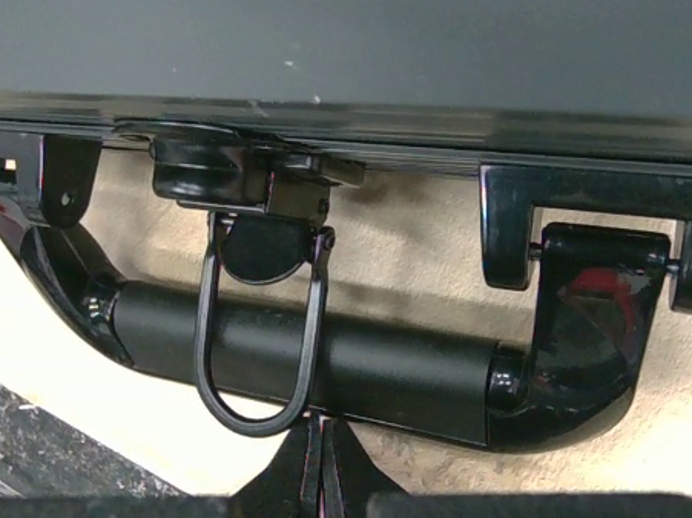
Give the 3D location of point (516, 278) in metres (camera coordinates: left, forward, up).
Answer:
(-0.026, 0.103, -0.003)

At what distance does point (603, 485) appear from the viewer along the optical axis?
14.0cm

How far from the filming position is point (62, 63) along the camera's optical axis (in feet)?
0.24

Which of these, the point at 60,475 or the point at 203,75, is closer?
the point at 203,75

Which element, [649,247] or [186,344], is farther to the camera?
[186,344]

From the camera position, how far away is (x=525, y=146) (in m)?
0.08

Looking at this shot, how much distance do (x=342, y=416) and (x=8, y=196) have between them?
0.278 ft

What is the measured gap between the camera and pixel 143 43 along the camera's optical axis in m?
0.07

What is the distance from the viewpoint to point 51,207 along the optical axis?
0.14 m

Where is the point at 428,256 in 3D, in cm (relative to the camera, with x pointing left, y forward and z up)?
(-1.9, 15.3, 0.0)

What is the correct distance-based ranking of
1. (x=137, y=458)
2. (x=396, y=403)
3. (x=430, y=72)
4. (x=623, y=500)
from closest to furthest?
(x=623, y=500)
(x=430, y=72)
(x=396, y=403)
(x=137, y=458)

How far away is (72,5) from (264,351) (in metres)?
0.09

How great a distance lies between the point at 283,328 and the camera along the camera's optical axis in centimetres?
14.2

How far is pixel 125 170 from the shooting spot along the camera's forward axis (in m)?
0.18

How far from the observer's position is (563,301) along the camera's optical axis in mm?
106

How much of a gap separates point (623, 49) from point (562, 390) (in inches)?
3.02

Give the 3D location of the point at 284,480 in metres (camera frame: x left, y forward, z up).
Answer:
(0.009, 0.098, -0.033)

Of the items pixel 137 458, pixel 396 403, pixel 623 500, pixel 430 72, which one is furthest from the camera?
pixel 137 458

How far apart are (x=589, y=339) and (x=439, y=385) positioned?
0.03 metres

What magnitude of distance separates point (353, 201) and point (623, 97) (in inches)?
4.21

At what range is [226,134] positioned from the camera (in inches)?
3.71

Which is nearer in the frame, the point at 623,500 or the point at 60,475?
the point at 623,500

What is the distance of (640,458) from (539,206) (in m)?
0.07
